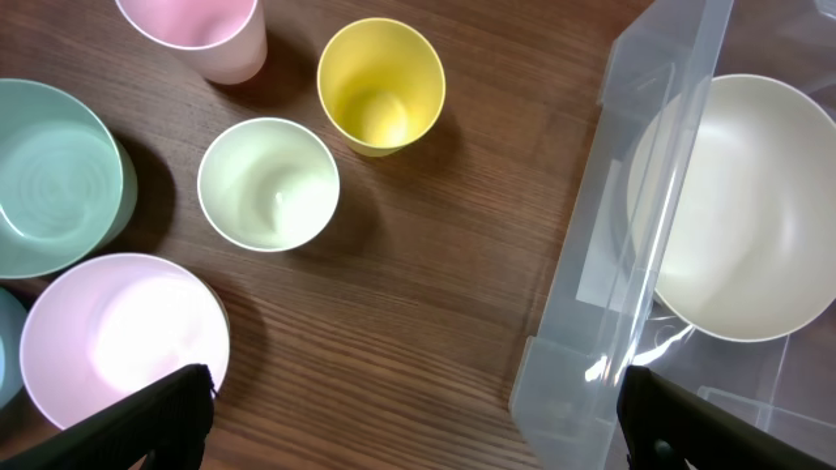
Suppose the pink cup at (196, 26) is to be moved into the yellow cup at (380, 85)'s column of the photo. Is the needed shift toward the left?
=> No.
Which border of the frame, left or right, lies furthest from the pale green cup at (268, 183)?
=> Right.
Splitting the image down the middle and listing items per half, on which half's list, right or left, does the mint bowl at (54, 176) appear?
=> Left.
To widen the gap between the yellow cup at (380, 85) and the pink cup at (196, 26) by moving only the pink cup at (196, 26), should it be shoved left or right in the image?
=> Left.
